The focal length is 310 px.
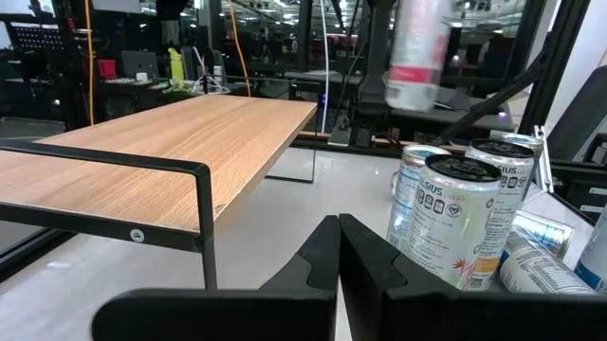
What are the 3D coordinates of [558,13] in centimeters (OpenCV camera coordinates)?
(48.8, -31.0, 58.9)

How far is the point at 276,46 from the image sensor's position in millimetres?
3114

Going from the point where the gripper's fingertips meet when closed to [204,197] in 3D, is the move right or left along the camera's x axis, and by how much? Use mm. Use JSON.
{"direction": "left", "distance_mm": 56}

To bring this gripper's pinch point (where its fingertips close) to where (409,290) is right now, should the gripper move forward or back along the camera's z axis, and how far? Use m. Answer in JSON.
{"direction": "back", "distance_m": 0.052}

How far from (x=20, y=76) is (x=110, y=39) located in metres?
0.841

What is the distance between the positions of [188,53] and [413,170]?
289.7 centimetres

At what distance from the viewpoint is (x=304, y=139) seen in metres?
0.799

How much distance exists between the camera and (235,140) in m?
0.276

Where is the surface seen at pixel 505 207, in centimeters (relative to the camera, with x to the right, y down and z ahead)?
(18.1, 3.1, 27.7)

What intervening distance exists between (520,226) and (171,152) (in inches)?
15.98

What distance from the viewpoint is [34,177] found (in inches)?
7.12

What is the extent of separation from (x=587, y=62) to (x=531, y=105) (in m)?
2.000

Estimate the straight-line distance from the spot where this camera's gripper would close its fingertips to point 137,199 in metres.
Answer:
0.124

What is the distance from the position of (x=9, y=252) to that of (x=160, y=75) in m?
2.680

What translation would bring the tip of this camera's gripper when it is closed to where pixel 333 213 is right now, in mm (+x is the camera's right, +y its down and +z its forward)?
(31, 42, 358)

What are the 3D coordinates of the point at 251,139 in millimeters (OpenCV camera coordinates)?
(-50, -31, 281)

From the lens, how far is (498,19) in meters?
3.086

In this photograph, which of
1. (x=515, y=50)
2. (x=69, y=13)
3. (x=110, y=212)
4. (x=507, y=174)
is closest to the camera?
(x=110, y=212)

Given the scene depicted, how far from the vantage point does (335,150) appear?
29.82 inches

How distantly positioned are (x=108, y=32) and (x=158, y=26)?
497mm

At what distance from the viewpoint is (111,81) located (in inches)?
89.16

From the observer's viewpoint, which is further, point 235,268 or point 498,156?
point 235,268

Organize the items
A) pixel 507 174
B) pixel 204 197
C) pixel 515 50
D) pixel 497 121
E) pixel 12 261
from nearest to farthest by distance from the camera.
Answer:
pixel 204 197 → pixel 507 174 → pixel 12 261 → pixel 497 121 → pixel 515 50

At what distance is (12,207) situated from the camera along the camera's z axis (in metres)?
0.161

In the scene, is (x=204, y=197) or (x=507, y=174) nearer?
(x=204, y=197)

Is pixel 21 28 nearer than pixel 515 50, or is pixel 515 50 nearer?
pixel 21 28

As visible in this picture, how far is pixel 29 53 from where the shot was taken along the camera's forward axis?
7.423 ft
